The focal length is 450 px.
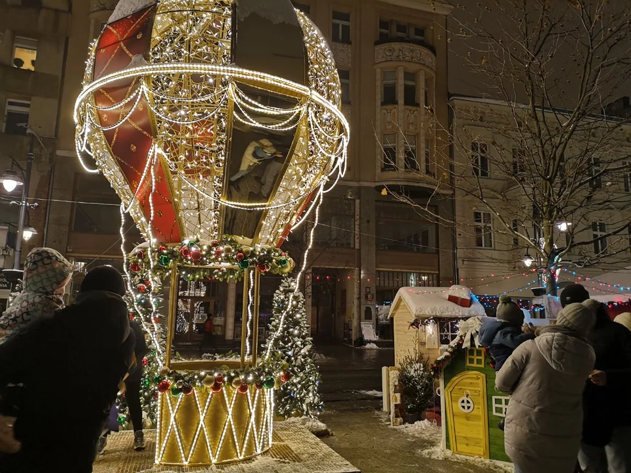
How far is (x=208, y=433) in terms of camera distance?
4.71 meters

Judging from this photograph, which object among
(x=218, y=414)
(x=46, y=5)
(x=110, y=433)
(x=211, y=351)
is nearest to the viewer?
(x=218, y=414)

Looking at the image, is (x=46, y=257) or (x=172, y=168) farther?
(x=172, y=168)

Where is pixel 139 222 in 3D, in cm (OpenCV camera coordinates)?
(-213, -17, 545)

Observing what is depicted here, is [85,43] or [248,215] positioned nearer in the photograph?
[248,215]

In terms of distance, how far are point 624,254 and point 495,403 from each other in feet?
69.0

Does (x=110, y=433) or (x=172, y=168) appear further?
(x=110, y=433)

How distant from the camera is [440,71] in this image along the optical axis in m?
24.0

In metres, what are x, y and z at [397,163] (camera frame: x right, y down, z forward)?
(4.00, -3.55, 21.94)

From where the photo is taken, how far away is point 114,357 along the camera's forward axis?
2.44m

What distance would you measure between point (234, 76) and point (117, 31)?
1551mm

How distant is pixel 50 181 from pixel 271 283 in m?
10.8

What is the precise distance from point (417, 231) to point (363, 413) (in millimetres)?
16083

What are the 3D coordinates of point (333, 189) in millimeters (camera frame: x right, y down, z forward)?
(881, -2292, 21906)

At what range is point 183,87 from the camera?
4957 millimetres

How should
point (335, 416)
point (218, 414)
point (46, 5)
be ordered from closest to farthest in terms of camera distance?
point (218, 414)
point (335, 416)
point (46, 5)

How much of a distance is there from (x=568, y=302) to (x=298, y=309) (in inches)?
175

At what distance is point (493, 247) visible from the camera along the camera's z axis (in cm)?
2298

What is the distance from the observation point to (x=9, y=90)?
19.4 metres

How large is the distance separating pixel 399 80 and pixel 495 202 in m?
7.82

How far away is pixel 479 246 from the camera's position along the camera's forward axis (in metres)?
23.0

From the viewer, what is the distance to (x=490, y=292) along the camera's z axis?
2233cm

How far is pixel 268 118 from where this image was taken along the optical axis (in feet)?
15.8
